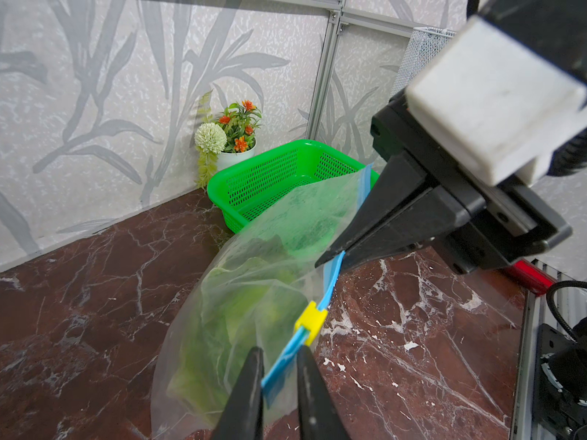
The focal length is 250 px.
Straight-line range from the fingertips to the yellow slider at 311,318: 1.8 centimeters.
